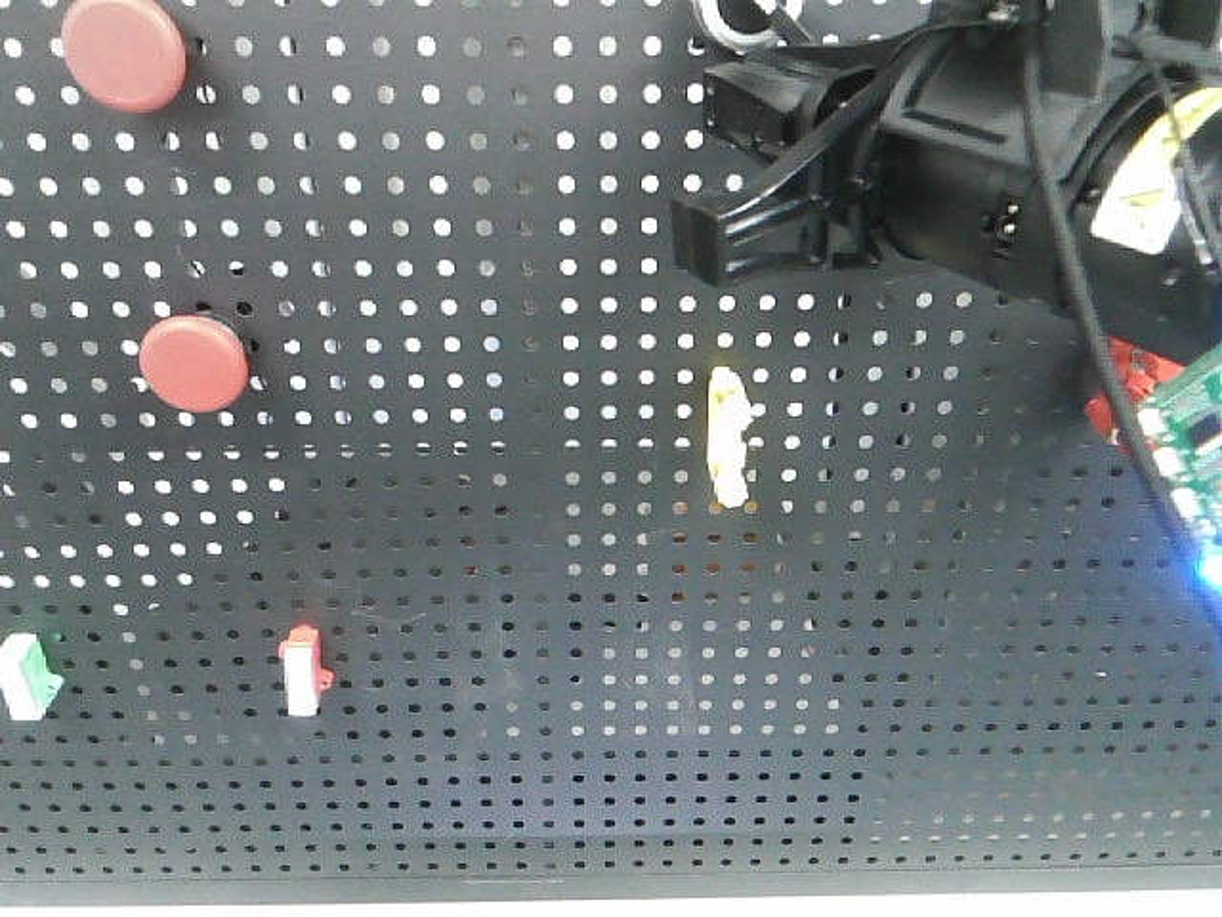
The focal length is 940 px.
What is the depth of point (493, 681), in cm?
45.4
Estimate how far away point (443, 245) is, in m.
0.36
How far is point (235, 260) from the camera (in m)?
0.36
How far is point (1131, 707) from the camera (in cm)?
46.9
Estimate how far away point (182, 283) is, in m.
0.37
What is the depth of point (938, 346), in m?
0.39
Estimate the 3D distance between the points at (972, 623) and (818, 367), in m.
0.16
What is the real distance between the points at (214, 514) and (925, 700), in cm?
34.6
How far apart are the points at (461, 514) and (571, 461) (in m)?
0.06
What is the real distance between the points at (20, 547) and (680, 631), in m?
0.30
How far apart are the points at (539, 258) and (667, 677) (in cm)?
21.1
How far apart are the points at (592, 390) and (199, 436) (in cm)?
16.7
